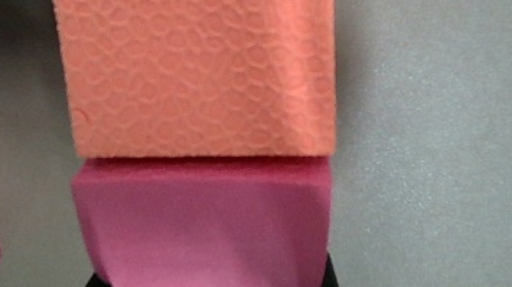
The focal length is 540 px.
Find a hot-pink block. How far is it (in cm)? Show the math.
Pixel: (207, 246)
Edges: (100, 274), (322, 274)
Size in pixels = 322 - 100 = 222 px
Physical size ~ 5.4 cm
Depth = focal length * physical size / size in pixels = 540 * 5.4 / 222 = 13.1 cm
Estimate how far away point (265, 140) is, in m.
0.116
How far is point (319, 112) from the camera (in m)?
0.114
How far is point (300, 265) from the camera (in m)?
0.125
